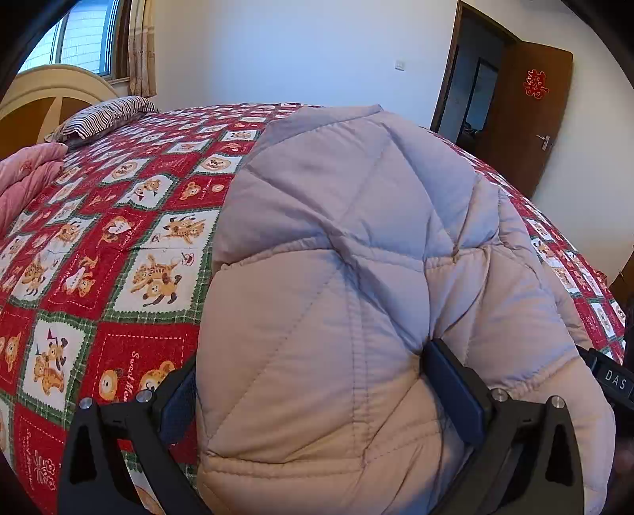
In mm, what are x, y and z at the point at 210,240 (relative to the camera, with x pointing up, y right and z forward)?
(31, -105, 218)

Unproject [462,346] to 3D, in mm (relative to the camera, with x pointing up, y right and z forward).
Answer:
(-34, 67, 96)

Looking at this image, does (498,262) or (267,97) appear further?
(267,97)

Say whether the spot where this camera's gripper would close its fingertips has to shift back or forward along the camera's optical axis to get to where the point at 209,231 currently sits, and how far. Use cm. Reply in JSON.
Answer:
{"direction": "forward", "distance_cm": 9.8}

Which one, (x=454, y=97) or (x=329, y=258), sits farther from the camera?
(x=454, y=97)

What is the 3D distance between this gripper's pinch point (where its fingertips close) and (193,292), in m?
0.108

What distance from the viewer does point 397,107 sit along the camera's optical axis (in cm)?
174.4

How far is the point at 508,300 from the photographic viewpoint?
9.3cm

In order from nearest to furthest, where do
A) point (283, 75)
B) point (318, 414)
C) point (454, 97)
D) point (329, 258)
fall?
1. point (318, 414)
2. point (329, 258)
3. point (283, 75)
4. point (454, 97)

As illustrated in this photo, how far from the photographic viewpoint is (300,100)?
1.646m

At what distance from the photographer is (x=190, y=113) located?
2.617 ft

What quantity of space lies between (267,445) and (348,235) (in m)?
0.083

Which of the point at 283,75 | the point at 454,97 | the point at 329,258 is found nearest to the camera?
the point at 329,258

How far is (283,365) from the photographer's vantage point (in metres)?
0.079

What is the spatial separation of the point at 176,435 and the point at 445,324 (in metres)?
0.118

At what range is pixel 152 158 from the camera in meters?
0.348

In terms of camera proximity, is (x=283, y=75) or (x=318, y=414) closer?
(x=318, y=414)

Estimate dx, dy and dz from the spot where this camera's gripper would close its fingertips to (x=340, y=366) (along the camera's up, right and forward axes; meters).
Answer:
(0.001, 0.008, -0.048)

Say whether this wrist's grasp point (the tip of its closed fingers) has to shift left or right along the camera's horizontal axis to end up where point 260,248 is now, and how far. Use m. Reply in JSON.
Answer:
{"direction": "left", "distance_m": 0.024}

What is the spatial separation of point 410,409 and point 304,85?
2168 mm

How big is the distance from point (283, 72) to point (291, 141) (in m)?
2.055

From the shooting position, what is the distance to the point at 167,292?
16.7cm

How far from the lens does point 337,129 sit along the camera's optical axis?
110 millimetres

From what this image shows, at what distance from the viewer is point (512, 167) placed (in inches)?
66.07

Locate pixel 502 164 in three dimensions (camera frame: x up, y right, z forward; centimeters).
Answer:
(113.2, 190.5, 181.9)

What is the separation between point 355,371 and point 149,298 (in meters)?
0.168

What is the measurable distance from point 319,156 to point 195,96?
219.1cm
